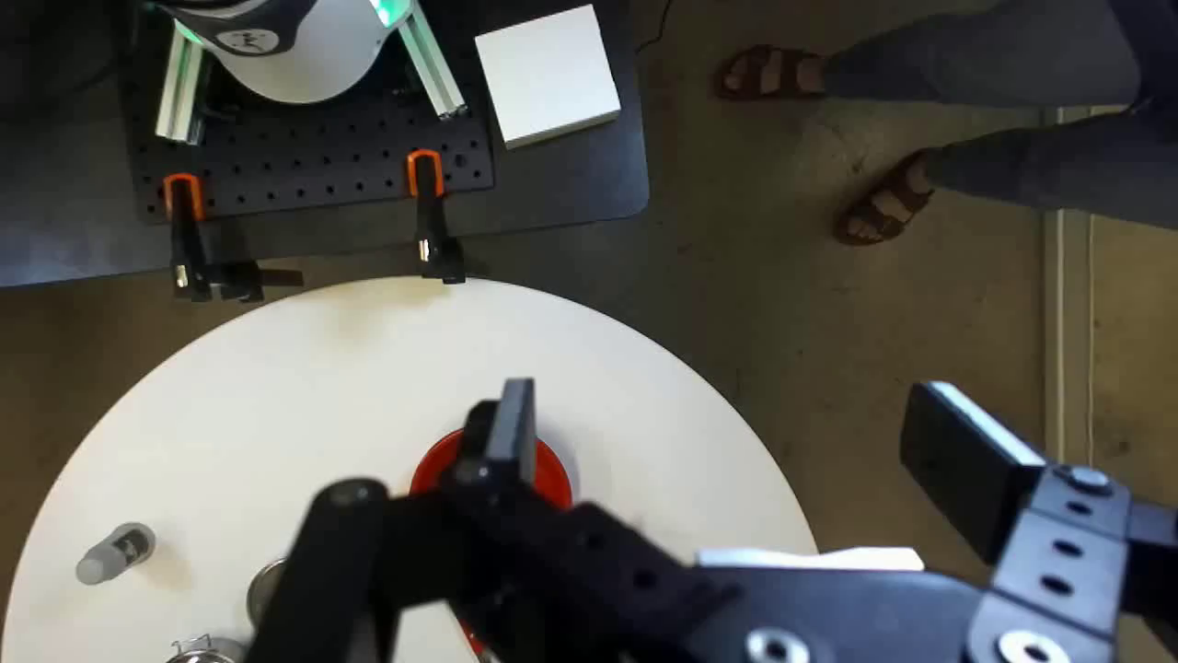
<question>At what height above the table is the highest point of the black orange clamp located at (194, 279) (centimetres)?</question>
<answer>16.3cm</answer>
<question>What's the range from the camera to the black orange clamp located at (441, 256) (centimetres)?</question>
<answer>56.8cm</answer>
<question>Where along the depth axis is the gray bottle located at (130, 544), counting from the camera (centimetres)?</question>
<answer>69.1cm</answer>
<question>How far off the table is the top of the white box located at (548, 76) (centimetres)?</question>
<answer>16.3cm</answer>
